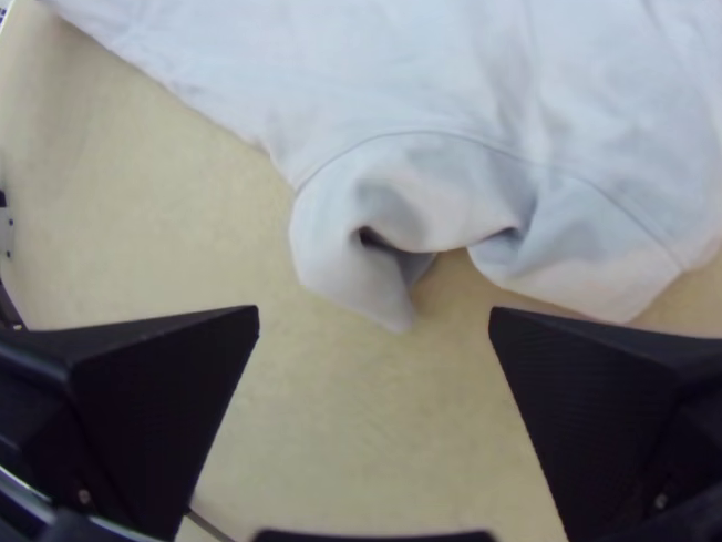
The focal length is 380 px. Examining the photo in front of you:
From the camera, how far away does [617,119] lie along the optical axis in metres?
0.127

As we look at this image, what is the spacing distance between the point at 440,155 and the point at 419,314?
0.233 ft

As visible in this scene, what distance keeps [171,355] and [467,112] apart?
140 millimetres

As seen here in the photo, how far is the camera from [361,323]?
0.578 ft

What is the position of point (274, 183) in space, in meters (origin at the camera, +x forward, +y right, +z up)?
(0.177, -0.042, 0.042)

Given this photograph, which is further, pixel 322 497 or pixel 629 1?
pixel 322 497

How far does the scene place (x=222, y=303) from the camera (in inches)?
7.79

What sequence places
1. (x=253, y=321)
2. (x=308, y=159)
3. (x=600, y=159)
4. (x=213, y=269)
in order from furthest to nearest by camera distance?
(x=213, y=269) > (x=308, y=159) > (x=600, y=159) > (x=253, y=321)

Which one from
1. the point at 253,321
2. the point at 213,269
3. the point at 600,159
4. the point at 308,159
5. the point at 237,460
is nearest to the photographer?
the point at 253,321

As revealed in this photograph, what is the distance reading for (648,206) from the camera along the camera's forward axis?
12.6 centimetres

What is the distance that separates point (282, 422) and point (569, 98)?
8.54 inches

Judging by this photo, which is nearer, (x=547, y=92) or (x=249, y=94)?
(x=547, y=92)

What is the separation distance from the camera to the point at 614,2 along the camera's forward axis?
115 millimetres

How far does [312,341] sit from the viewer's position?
0.607 ft

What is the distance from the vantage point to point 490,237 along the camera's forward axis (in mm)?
127

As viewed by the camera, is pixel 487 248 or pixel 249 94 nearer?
pixel 487 248

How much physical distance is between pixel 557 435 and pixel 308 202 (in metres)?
0.115

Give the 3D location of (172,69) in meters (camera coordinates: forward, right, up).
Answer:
(0.187, -0.117, 0.118)

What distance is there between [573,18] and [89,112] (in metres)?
0.320

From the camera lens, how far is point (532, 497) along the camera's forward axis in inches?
6.55

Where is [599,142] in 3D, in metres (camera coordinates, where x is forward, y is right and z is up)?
(0.130, 0.100, 0.051)

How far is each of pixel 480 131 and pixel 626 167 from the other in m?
0.067

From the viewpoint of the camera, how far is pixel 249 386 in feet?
0.662
